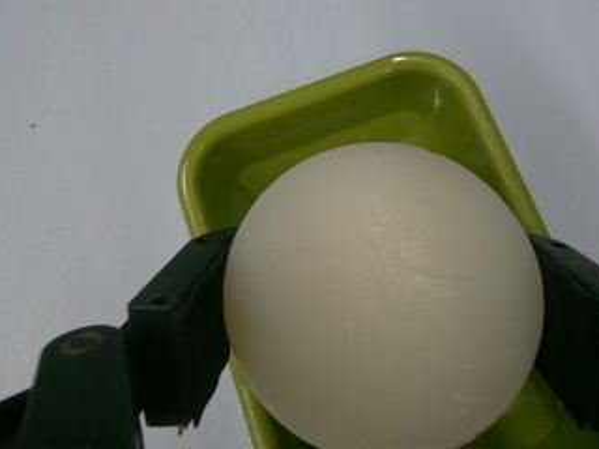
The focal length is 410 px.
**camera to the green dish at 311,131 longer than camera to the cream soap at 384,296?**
Yep

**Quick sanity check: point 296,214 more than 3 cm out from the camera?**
Yep

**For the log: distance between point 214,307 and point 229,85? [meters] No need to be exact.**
0.11 m

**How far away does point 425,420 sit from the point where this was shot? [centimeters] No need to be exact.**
7 cm

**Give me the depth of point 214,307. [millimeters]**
77 mm

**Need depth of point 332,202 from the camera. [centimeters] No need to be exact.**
7 cm

